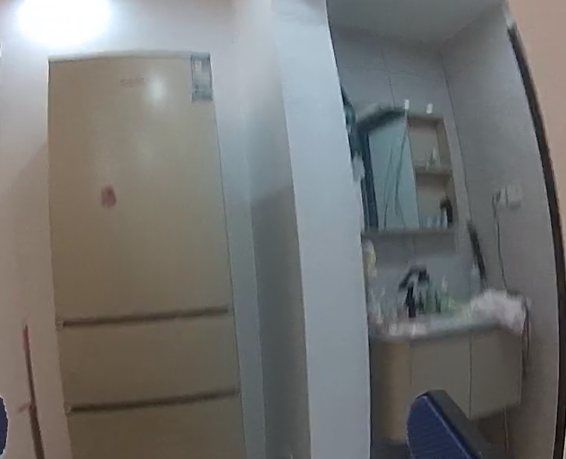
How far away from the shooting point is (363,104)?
2.308 m

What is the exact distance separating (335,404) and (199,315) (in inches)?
22.86

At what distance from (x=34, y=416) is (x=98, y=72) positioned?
1.135 m

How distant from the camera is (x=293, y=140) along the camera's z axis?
63.89 inches

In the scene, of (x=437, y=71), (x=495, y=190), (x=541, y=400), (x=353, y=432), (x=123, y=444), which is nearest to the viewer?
(x=123, y=444)

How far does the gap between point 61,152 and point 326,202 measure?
876 millimetres

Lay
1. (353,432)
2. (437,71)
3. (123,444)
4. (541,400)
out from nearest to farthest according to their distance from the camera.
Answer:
(123,444), (353,432), (541,400), (437,71)

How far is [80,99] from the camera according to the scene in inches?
51.46

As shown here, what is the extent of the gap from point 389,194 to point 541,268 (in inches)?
32.31

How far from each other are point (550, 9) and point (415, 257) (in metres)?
1.699

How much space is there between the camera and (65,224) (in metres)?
1.241

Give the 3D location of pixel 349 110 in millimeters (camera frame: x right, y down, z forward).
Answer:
(274, -471, 1854)

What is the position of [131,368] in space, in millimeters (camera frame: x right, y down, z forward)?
(-414, 388, 1246)

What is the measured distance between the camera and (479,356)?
178.4 centimetres

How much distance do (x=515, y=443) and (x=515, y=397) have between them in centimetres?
37.6

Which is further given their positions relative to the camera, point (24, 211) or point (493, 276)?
point (493, 276)

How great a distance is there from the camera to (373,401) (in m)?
1.717

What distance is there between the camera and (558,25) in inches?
24.10

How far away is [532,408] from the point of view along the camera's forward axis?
196.6 cm

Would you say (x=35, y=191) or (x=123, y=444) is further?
(x=35, y=191)

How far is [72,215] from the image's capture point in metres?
1.252

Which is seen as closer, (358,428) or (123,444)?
(123,444)

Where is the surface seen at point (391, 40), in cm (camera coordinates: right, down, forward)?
(62.9, -103.8, 246.1)
